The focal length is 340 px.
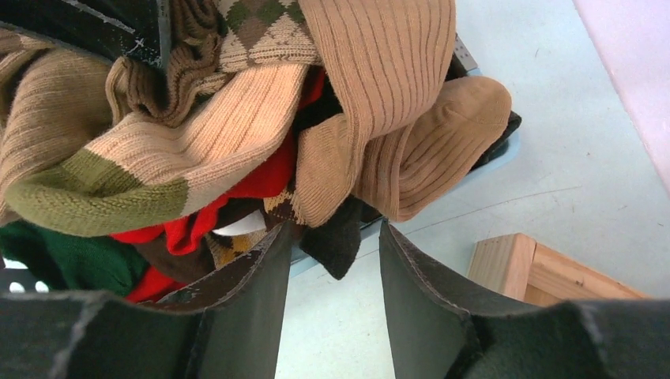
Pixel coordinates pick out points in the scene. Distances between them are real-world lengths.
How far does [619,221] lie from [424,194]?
0.857ft

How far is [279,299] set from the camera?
0.371ft

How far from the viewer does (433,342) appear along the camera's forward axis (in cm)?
6.4

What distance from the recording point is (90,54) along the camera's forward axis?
124 mm

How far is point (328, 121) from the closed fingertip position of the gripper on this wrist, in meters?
0.046

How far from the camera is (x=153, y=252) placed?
0.176 m

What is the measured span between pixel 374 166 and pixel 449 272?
0.069 m

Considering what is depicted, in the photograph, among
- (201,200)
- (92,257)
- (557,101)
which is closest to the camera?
(201,200)

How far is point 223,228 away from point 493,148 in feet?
0.527

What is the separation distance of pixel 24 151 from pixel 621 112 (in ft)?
1.553

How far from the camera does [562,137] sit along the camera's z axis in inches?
12.99

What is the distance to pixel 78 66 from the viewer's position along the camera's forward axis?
0.427 feet

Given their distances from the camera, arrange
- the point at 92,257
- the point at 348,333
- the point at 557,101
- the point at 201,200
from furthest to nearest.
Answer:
the point at 557,101, the point at 348,333, the point at 92,257, the point at 201,200

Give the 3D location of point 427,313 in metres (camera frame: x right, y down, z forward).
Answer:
(0.018, 0.025, 0.068)

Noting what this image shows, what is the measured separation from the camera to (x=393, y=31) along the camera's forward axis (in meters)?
0.144

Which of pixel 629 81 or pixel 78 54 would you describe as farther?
pixel 629 81

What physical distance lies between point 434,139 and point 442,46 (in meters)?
0.045

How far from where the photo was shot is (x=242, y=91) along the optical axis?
14.0 cm

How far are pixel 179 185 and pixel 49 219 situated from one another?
38mm

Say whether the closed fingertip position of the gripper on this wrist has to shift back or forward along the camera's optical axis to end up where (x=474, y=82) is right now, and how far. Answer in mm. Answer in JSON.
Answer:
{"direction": "forward", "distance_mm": 47}

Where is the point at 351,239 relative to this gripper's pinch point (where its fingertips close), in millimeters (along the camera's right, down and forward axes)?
(8, 6, 7)

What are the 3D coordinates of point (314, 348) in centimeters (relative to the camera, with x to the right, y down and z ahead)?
(-1.6, 11.2, 23.9)

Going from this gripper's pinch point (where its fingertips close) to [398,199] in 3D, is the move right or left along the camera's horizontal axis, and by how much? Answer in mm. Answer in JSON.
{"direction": "right", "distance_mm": 30}

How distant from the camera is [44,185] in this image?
109 mm

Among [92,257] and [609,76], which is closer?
[92,257]

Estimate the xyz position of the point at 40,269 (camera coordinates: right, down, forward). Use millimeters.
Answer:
(-149, 40, 169)

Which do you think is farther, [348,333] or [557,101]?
[557,101]
